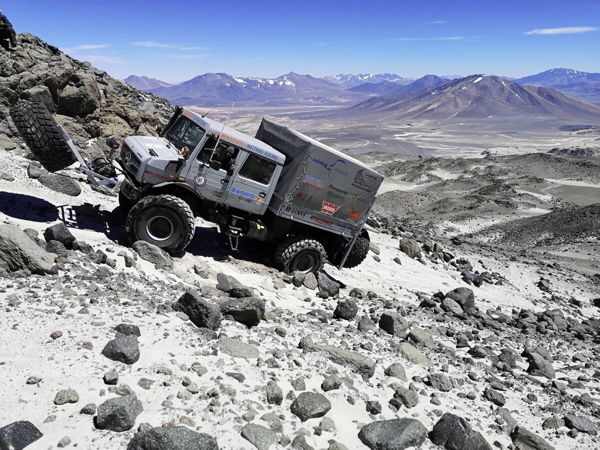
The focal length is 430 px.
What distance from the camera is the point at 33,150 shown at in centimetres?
809

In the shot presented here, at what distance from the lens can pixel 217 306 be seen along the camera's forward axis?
6.11m

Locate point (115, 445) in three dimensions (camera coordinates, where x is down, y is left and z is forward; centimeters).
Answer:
(190, 159, 373)

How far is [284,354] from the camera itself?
227 inches

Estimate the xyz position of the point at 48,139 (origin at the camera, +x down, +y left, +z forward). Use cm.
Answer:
(-159, 468, 808)

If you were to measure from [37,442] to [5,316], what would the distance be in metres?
1.92

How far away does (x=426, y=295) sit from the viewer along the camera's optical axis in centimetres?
1095

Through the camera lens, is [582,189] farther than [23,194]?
Yes

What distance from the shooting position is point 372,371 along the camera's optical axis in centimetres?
585

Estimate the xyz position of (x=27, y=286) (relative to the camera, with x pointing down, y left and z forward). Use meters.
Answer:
(0.79, 3.52, 5.61)

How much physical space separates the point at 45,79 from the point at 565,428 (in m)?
13.7

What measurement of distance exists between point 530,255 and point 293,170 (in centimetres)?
1503

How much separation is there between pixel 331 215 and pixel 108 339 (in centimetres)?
582

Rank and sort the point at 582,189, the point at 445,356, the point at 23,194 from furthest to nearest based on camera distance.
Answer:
1. the point at 582,189
2. the point at 23,194
3. the point at 445,356

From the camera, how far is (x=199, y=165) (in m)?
8.49

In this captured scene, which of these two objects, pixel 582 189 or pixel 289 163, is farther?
pixel 582 189

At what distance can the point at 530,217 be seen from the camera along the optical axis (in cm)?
2675

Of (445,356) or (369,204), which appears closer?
(445,356)

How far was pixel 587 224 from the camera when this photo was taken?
2331 cm

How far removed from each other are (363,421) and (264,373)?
4.18 ft

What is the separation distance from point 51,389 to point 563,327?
11005 millimetres

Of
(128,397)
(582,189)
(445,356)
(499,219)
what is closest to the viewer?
(128,397)

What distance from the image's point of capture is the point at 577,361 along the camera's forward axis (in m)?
8.23
